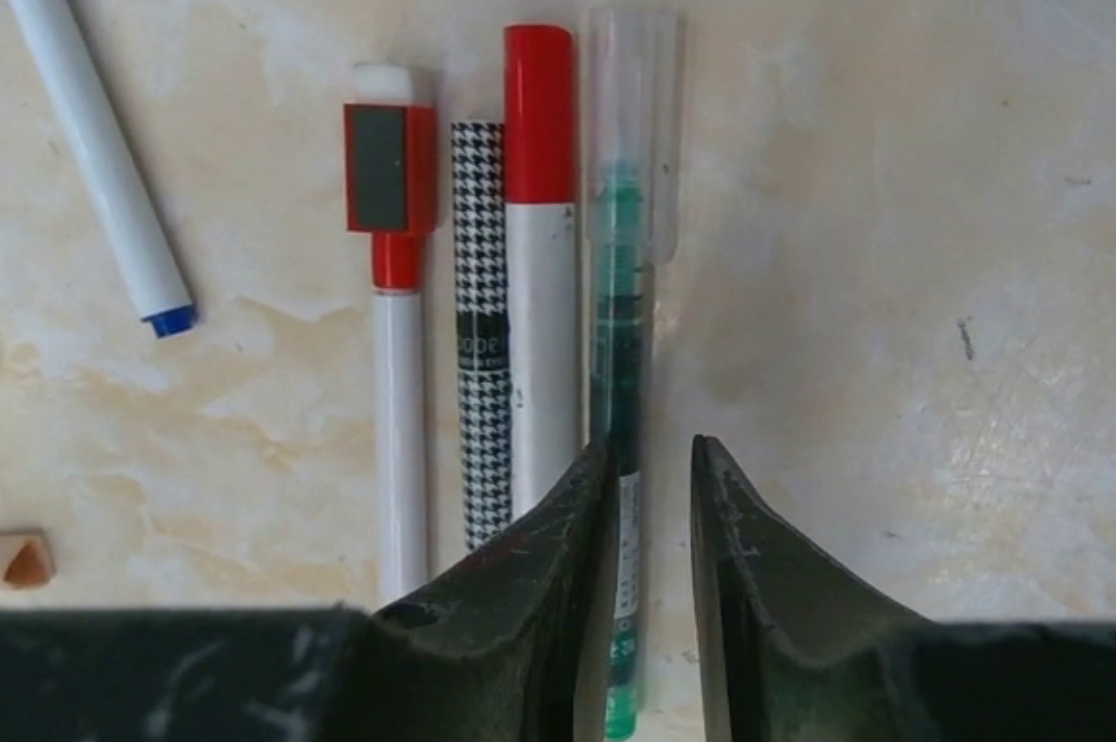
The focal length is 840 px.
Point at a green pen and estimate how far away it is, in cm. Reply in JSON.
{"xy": [628, 33], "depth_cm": 14.8}
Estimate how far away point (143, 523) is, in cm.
18.8
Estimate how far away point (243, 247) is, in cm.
16.9
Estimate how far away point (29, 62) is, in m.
0.168
